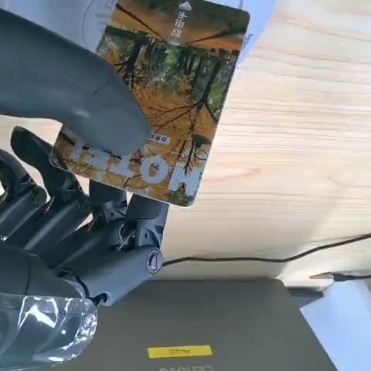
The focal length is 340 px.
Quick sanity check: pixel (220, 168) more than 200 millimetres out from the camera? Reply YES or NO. YES.
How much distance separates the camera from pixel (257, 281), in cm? 50.1 centimetres.
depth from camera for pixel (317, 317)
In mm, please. 600 millimetres.
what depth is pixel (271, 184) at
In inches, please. 13.1 inches.
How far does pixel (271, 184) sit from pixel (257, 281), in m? 0.219 metres.
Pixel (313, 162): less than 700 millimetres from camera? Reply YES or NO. YES.
